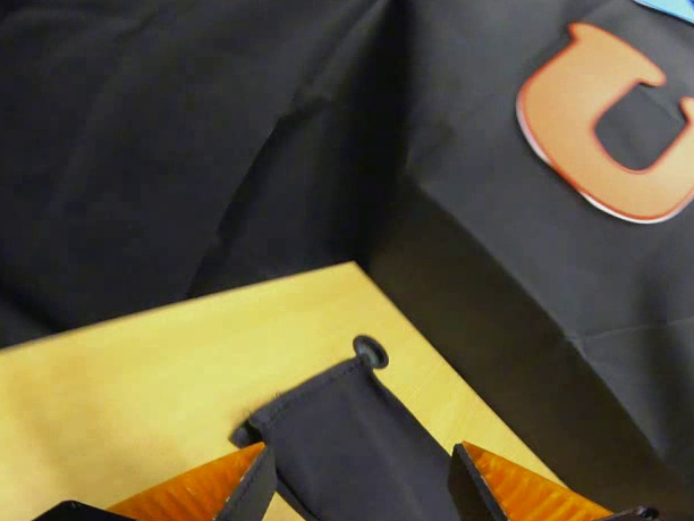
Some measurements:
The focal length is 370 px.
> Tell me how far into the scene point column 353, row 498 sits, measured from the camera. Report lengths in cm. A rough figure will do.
26
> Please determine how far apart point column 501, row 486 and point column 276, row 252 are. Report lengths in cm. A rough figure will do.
59
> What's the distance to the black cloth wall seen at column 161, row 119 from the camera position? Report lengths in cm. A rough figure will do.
43
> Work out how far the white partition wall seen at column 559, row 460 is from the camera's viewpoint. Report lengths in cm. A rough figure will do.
Can't see any white partition wall
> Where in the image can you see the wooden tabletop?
column 104, row 394
